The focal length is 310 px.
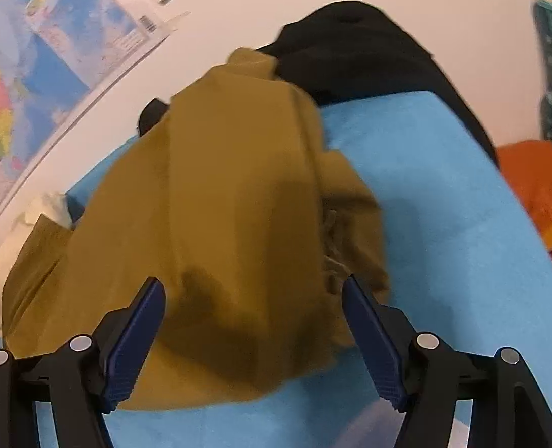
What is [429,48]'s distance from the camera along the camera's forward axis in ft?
1.14

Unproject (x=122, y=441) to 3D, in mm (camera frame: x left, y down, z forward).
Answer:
(120, 184, 187)

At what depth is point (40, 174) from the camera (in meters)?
0.48

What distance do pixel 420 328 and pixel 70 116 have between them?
0.53 m

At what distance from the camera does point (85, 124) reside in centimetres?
42.3

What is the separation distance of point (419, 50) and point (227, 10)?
240mm

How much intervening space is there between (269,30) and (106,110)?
280 millimetres

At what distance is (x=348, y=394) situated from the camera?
0.14 m

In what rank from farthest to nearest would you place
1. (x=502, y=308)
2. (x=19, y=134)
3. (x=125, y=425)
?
(x=19, y=134) > (x=125, y=425) > (x=502, y=308)

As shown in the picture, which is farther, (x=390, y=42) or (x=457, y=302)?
(x=390, y=42)

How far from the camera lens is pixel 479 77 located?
37.3 centimetres

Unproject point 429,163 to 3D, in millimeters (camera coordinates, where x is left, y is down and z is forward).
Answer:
(-109, -41, 196)

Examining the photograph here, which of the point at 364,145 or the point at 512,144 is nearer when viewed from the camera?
the point at 364,145

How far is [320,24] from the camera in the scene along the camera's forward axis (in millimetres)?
309

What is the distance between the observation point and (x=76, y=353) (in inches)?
2.60

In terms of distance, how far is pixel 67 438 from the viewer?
0.04 meters

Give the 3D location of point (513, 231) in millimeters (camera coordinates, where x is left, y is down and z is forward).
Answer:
(-138, 7, 140)

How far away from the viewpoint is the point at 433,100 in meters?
0.22

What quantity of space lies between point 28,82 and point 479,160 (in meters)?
0.58

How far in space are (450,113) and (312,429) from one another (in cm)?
23.9

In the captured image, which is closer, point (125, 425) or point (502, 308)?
point (502, 308)

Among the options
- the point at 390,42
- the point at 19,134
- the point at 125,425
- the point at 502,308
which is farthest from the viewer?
the point at 19,134

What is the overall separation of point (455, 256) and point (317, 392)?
4.25 inches
